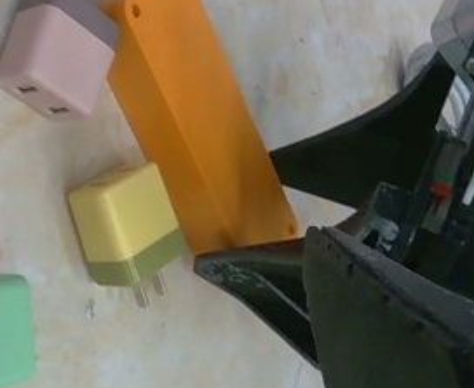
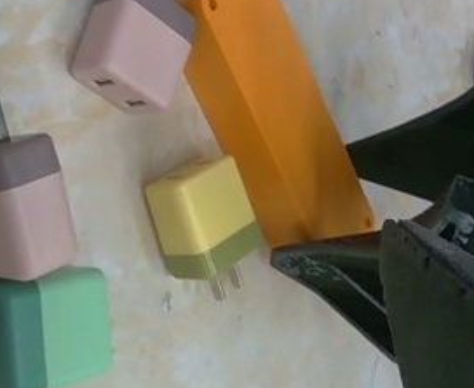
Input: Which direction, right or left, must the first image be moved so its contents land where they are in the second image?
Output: Right
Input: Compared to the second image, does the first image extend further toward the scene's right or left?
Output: Right
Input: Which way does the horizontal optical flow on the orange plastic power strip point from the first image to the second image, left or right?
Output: Right
